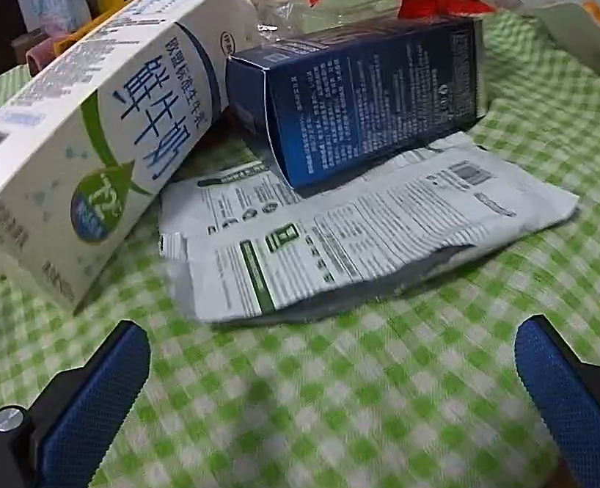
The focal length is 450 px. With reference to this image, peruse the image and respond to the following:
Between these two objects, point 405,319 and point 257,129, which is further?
point 257,129

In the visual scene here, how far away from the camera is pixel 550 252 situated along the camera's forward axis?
0.529 ft

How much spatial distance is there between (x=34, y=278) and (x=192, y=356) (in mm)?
74

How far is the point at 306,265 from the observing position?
17.4 cm

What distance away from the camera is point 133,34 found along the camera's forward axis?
20.3 cm

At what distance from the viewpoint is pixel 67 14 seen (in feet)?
6.947

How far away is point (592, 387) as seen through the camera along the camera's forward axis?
0.238ft

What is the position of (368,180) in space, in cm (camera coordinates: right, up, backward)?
(3.4, 3.1, -21.9)

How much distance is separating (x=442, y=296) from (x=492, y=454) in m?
0.065

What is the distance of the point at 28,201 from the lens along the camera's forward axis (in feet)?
0.507

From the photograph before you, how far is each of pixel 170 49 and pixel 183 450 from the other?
0.597 ft

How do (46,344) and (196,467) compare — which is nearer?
(196,467)

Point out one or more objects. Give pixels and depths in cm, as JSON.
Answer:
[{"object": "milk carton", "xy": [94, 140], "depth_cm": 17.9}, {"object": "flattened packet", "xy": [365, 228], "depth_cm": 18.8}, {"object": "green checked cloth", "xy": [593, 177], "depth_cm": 18.6}]

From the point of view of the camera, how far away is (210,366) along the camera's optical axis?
161mm

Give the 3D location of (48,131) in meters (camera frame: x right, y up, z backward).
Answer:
(-0.103, 0.042, -0.158)

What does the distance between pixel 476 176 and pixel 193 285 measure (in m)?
0.136

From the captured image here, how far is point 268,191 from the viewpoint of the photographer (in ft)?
0.752

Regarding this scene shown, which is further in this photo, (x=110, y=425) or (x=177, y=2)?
(x=177, y=2)
